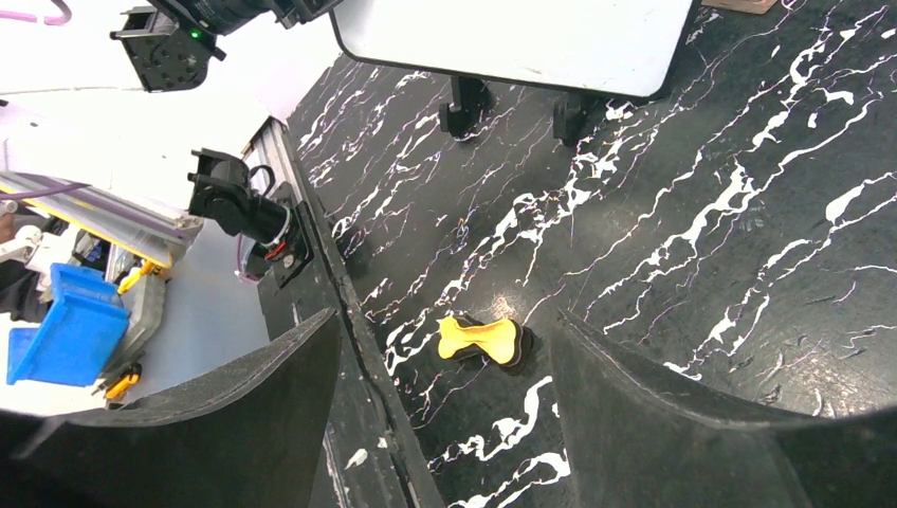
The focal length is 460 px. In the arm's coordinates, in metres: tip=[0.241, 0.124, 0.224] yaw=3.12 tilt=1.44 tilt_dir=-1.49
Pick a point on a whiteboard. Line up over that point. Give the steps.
Whiteboard: pixel (587, 44)
Spot straight below the gripper: (627, 417)
Gap right in the picture ~ 0.049 m (as if seen from straight overhead; perspective puts the point's pixel left of the landing spot)
Gap up in the picture ~ 0.254 m
Picture right, in the arm's axes = (cos(yaw), sin(yaw)) = (cos(3.12), sin(3.12)) = (-1.000, 0.022)
Picture up, in the arm's axes = (-sin(yaw), cos(yaw)) = (-0.022, -1.000)
Move = gap right * picture right + gap up * picture up = 0.049 * (-1.000, 0.022) + 0.254 * (-0.022, -1.000) = (-0.055, -0.253) m
Goal = tip + move = (0.241, 0.124) + (-0.055, -0.253) = (0.186, -0.129) m
Length of the move = sqrt((-0.055)**2 + (-0.253)**2) = 0.259 m
Lined up to begin with (within 0.02 m)? 0.259 >= 0.02, so no
